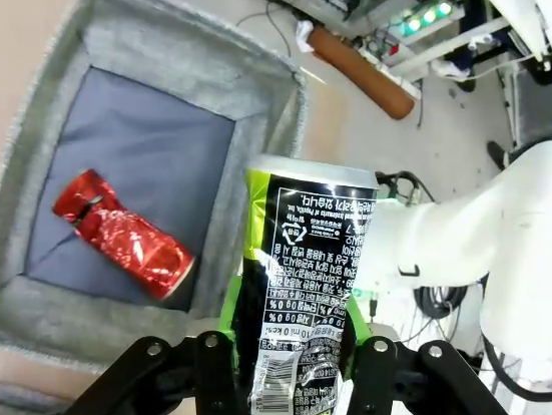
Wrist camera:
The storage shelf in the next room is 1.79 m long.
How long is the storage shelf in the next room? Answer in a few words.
1.79 m long
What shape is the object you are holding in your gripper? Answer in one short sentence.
It is shaped like a cylinder.
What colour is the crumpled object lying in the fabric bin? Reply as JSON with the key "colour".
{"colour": "red"}
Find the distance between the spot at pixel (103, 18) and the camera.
approximately 11.0 inches
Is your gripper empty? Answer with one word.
No
